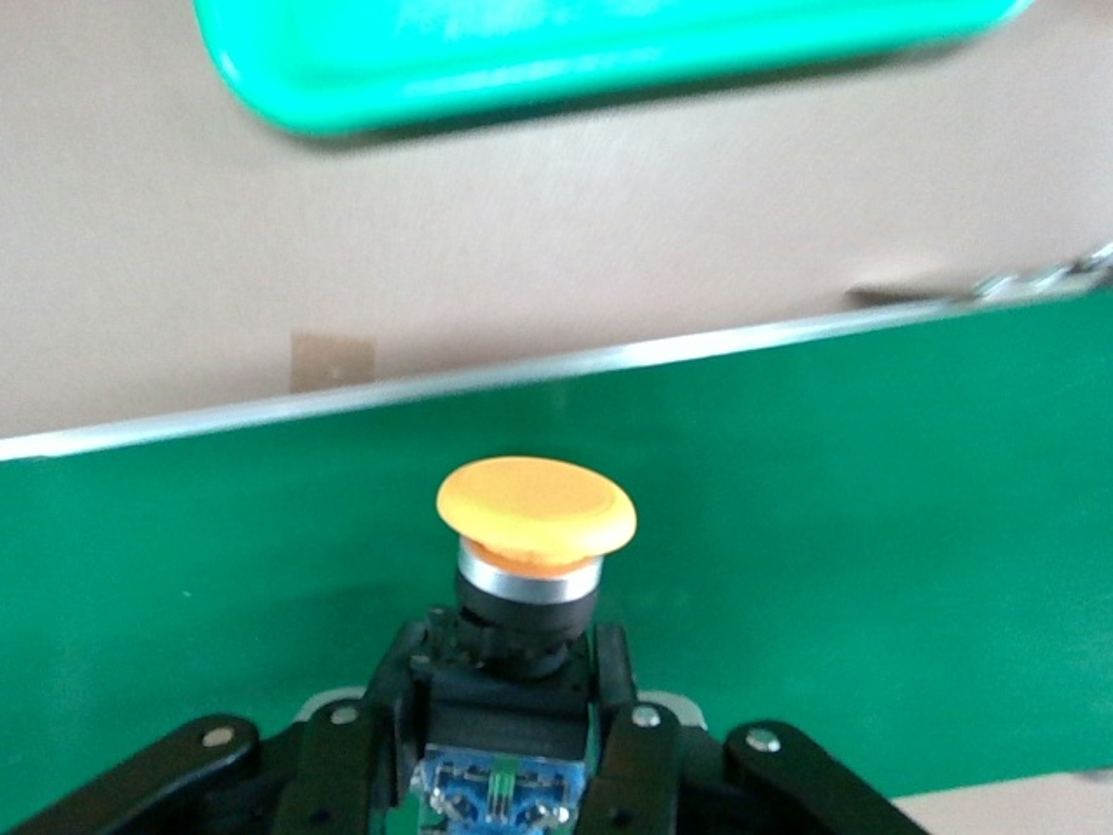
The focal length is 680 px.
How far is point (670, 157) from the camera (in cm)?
22.6
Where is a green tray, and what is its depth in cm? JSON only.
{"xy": [319, 65], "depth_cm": 21.0}
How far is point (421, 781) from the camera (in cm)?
13.5
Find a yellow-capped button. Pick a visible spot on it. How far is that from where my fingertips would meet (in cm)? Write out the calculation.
Where the fingertips would meet: pixel (516, 665), depth ≈ 16.4 cm
Yellow-capped button: pixel (539, 512), depth ≈ 13.4 cm
Forward = object depth - fingertip depth = 13.4 - 16.4 = -3.0 cm
Right of the fingertips ≈ 0.7 cm
Down from the fingertips ≈ -4.2 cm
Total distance = √(forward² + right² + down²) = √((-3.0)² + 0.7² + (-4.2)²) = 5.2 cm
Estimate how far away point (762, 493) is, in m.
0.181
